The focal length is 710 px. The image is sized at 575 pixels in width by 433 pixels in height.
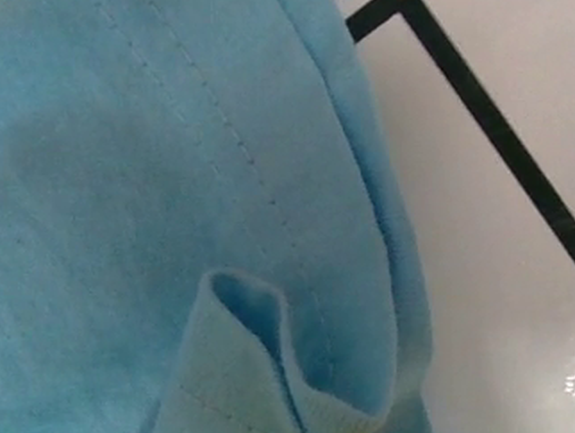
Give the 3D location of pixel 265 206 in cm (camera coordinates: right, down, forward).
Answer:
(-0.3, -0.1, 10.8)

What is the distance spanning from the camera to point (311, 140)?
0.350ft

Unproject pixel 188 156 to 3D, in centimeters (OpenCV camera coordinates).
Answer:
(-1.5, -0.9, 10.9)

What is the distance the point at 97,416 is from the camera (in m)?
0.116

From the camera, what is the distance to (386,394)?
106 mm

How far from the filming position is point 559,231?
109 mm

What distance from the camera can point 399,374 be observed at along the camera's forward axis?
111mm

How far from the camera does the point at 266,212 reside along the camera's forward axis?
10.8 centimetres

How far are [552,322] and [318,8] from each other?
0.061 m

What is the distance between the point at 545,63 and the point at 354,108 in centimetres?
3.0

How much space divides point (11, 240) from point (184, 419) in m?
0.039

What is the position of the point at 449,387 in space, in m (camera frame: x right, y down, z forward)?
(0.026, 0.028, 0.114)

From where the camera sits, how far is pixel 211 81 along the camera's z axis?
0.350 feet

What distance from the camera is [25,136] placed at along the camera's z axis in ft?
0.361

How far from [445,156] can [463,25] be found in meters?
0.020

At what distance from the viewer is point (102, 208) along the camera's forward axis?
11.1 cm

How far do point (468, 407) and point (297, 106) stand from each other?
56 millimetres
